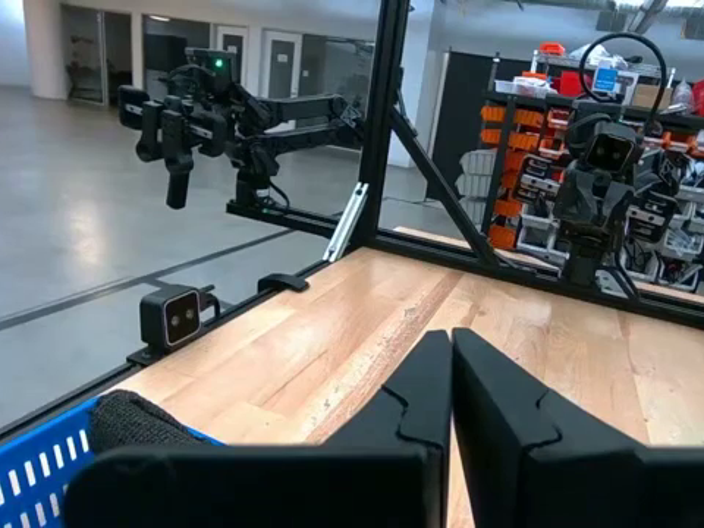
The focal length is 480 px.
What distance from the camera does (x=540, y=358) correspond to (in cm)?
50.5

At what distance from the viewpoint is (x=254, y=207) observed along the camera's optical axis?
2.955 ft

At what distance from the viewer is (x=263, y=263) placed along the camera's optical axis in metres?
3.09

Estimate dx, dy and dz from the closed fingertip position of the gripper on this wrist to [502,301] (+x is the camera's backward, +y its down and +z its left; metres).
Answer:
(-0.547, 0.034, -0.192)

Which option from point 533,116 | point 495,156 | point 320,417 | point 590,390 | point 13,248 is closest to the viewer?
point 320,417

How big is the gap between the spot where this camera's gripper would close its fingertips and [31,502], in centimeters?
25.1

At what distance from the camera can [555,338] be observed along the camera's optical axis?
55.8 centimetres

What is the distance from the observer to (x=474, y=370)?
0.08m

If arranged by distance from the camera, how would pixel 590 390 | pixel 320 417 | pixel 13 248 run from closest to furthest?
pixel 320 417 → pixel 590 390 → pixel 13 248

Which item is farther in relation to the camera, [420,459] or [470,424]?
[470,424]

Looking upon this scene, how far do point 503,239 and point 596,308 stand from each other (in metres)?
2.09

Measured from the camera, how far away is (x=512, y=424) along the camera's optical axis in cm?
6.1

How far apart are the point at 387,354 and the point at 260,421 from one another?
0.16 metres

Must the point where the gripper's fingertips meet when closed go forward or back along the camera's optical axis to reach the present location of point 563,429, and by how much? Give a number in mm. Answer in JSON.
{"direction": "back", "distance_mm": 49}

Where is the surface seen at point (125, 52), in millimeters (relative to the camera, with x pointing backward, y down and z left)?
(-5461, -2327, 2466)

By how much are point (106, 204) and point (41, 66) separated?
253.8 centimetres

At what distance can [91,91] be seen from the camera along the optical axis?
555.5cm

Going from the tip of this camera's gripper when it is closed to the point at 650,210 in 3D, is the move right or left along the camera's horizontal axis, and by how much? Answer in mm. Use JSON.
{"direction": "right", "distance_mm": 356}

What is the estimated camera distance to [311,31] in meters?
5.04

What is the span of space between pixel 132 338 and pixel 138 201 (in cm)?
225.5

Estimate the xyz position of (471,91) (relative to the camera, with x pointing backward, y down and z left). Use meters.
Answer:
(-4.303, -1.598, -1.113)

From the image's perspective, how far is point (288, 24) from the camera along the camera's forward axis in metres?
5.08

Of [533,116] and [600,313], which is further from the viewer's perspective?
[533,116]

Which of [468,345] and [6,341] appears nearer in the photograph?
[468,345]

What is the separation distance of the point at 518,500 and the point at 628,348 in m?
0.59

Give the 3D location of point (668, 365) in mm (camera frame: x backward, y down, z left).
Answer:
(-516, 119, -370)

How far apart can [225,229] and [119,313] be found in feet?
4.64
